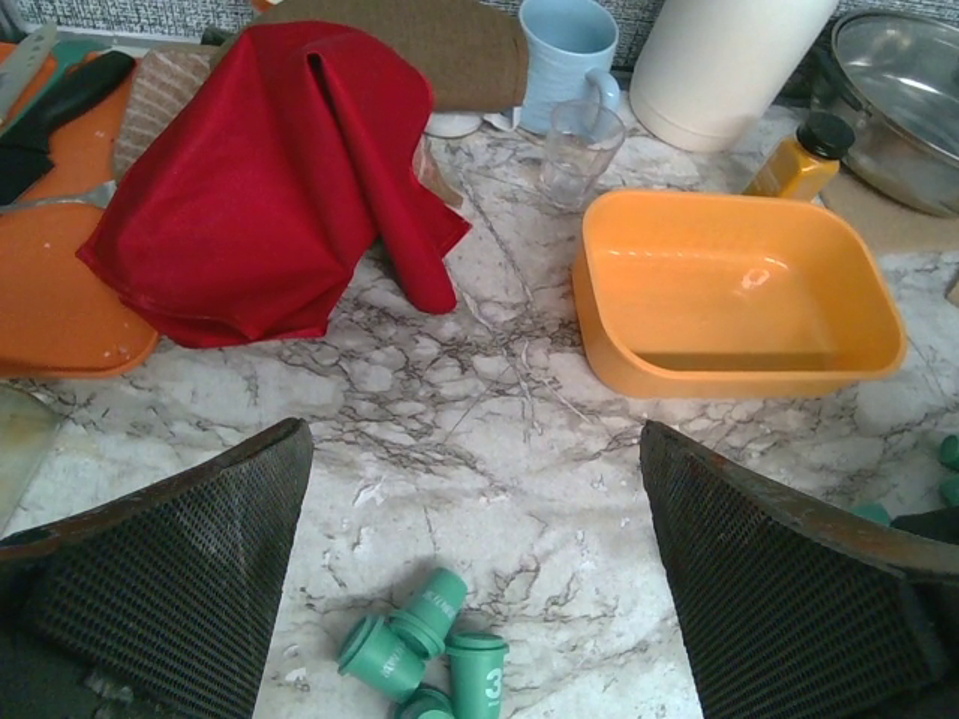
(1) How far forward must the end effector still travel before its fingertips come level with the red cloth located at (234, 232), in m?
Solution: roughly 0.246 m
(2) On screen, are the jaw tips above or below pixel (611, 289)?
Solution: below
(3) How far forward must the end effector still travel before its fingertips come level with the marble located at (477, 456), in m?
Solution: roughly 0.125 m
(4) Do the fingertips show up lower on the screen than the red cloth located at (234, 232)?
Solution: yes
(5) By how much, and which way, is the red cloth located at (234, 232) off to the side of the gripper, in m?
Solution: left 0.163 m
